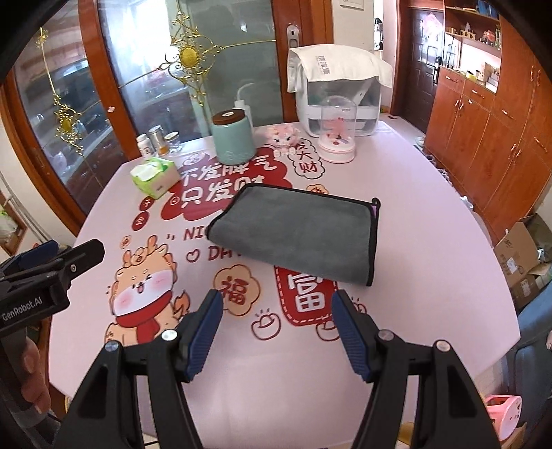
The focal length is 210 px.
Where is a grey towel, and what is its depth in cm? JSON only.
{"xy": [317, 234], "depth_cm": 37.2}
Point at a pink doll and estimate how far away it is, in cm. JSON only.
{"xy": [282, 136], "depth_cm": 51.4}
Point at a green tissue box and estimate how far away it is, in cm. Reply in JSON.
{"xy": [154, 177], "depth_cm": 46.7}
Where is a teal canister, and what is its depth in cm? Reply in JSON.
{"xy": [233, 136], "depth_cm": 47.8}
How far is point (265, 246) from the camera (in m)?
0.357
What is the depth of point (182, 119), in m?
0.667
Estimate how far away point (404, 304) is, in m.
0.283
